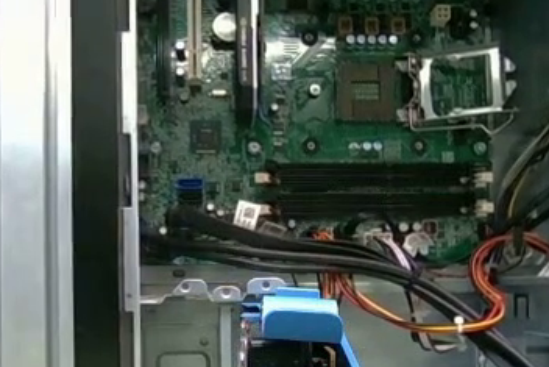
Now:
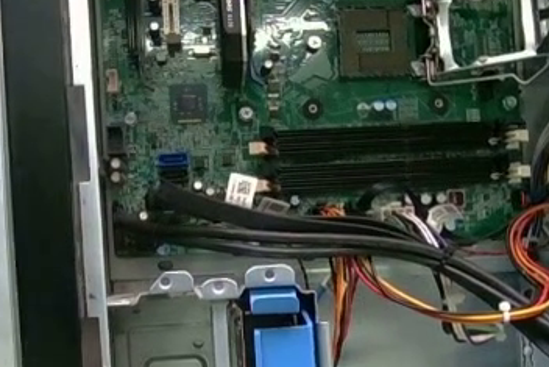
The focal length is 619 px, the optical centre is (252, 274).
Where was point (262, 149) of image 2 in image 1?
[266, 178]
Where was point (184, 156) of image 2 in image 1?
[200, 182]
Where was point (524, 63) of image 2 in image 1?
[494, 115]
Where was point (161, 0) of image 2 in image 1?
[186, 49]
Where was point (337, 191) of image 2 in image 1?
[328, 216]
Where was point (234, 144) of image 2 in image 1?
[243, 173]
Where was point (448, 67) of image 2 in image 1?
[428, 116]
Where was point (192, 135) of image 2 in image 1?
[207, 163]
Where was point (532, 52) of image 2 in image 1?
[498, 108]
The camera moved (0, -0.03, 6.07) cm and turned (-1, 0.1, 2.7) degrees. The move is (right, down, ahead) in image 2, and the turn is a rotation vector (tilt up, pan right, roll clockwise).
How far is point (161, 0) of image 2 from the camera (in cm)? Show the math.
In image 1: (186, 49)
Lens distortion: small
Corrected for the turn = (186, 49) rotated by (1, -0.1, -2.7) degrees = (174, 40)
Shift in y = 40 - 0 = 40 px
Pixels from centre = 40 - 274 = -234 px
Depth = (focal length × move down - pixels from centre × move ahead) / shift = (619 × (-0.03) - (-234) × 6.07) / 40 = (-18.57 - (-1420.38)) / 40 = 1401.81 / 40 = 35.0 cm
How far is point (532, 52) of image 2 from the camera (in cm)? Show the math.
In image 1: (498, 108)
Lens distortion: small
Corrected for the turn = (498, 108) rotated by (1, -0.1, -2.7) degrees = (490, 85)
Shift in x = 490 - 532 = -42 px
Pixels from centre = 490 - 252 = 238 px
Depth = (focal length × move right - pixels from centre × move ahead) / shift = (619 × 0 - 238 × 6.07) / (-42) = (0 - 1444.66) / (-42) = -1444.66 / (-42) = 34.4 cm
